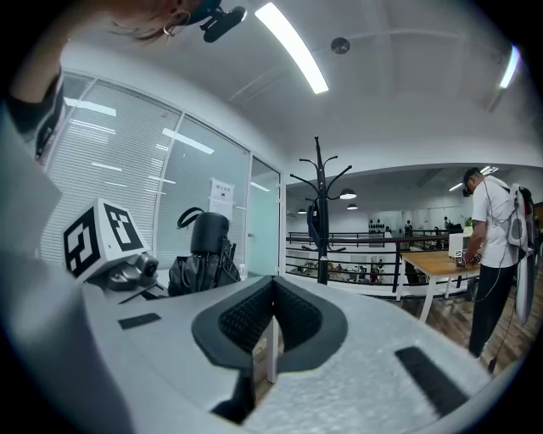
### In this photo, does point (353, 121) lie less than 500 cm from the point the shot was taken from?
Yes

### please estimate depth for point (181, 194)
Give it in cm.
Around 110.8 cm

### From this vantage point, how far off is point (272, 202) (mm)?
Around 2644 mm

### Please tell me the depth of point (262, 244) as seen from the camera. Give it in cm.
Around 268.9 cm

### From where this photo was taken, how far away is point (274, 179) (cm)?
Around 269.5 cm

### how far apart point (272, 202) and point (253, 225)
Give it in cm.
Around 70.3 cm

